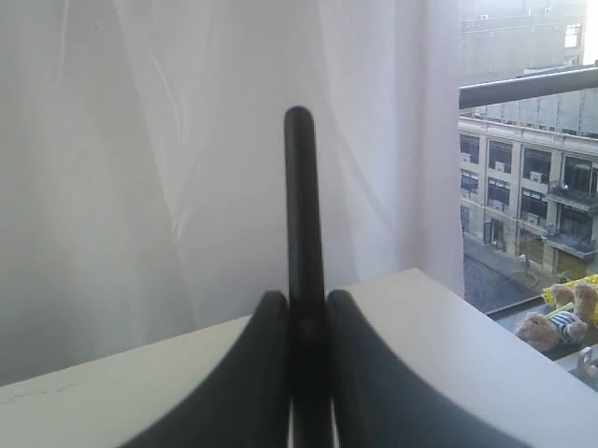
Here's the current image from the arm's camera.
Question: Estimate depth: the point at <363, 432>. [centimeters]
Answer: That's 6.3 centimeters.

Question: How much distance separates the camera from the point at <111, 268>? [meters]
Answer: Estimated at 0.578 meters.

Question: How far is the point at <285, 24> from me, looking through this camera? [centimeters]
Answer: Somewhere near 56.6 centimeters.

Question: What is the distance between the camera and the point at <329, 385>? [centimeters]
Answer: 10.6 centimeters, roughly.

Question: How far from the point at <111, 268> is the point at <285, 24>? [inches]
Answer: Roughly 14.6 inches.

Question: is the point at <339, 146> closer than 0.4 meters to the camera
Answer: no

